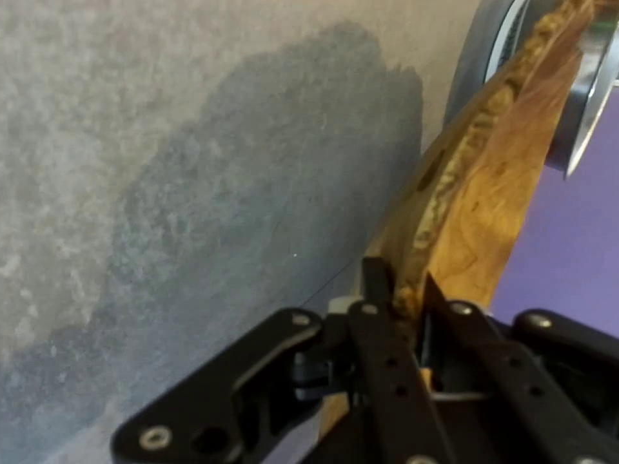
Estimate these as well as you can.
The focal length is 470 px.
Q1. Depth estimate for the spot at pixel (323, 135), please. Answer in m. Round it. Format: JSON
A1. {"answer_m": 0.21}

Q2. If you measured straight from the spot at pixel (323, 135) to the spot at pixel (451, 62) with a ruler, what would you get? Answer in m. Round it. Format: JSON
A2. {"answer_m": 0.14}

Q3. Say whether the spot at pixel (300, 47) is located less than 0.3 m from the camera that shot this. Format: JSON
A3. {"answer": true}

